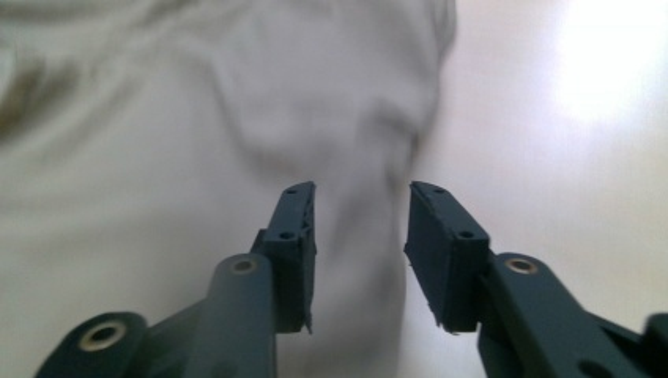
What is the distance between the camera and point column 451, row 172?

Somewhere near 176 mm.

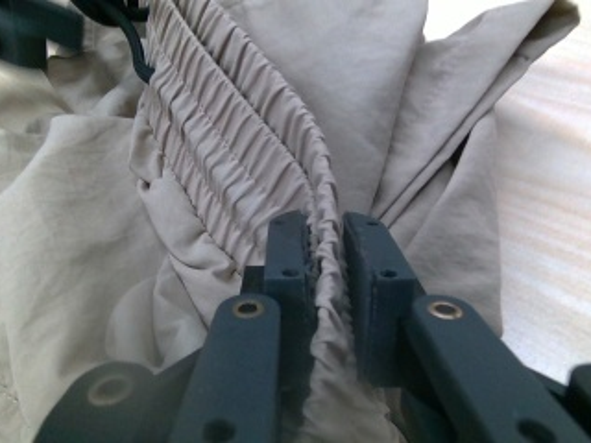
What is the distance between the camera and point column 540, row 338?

Somewhere near 121 mm.

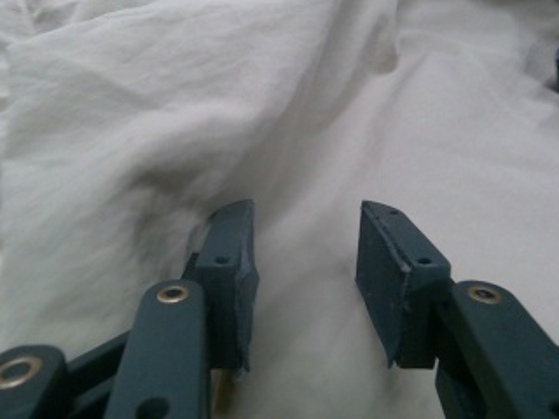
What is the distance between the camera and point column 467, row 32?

Somewhere near 195 mm.

